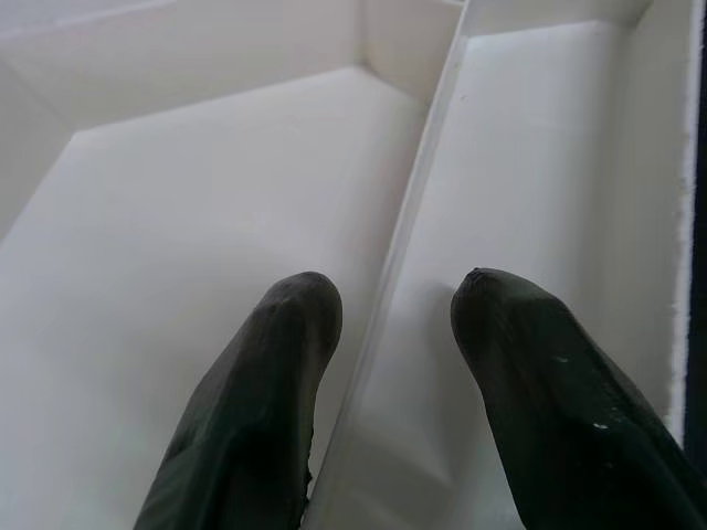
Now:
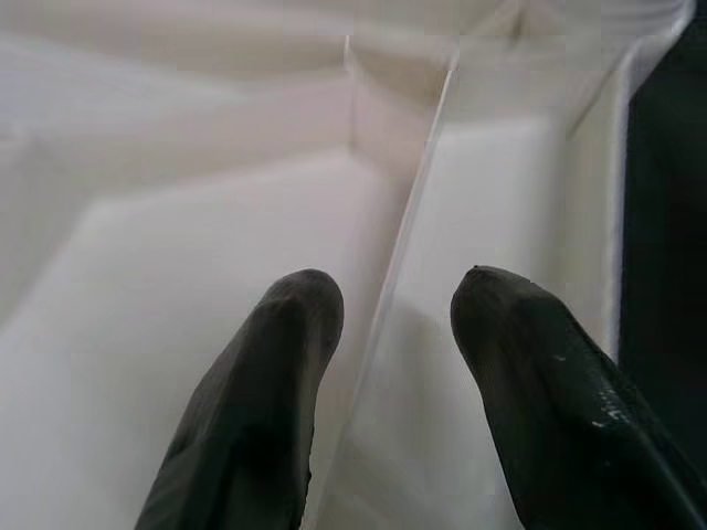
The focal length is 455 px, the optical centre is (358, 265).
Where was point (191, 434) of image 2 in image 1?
on the gripper
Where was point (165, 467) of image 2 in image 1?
on the gripper
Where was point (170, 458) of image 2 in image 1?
on the gripper
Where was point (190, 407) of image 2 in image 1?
on the gripper
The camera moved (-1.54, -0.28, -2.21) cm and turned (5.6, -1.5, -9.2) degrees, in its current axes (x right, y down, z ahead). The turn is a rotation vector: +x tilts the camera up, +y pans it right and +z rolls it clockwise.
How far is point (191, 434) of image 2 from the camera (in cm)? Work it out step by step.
In image 1: it moves with the camera, so can't triangulate
Estimated depth ≈ 6.0 cm
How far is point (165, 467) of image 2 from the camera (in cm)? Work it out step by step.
In image 1: it moves with the camera, so can't triangulate
Estimated depth ≈ 6.0 cm
